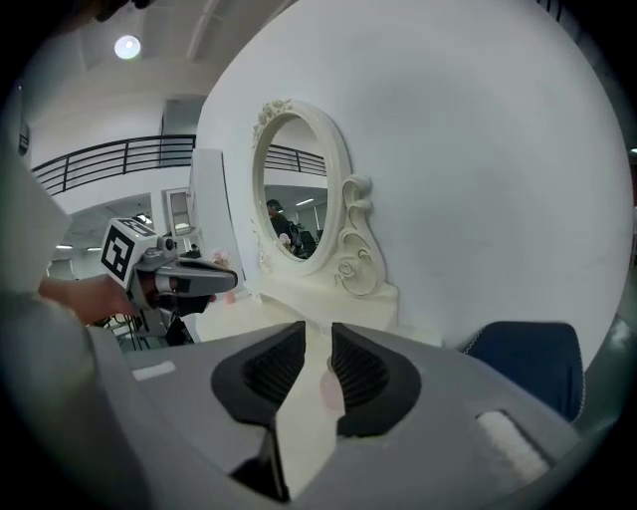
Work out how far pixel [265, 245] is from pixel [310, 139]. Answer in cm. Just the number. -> 49
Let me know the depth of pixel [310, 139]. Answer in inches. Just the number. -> 16
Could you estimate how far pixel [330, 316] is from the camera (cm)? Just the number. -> 36
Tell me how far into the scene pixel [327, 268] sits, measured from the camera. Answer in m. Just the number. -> 0.46
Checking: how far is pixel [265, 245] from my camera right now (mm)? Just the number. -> 693
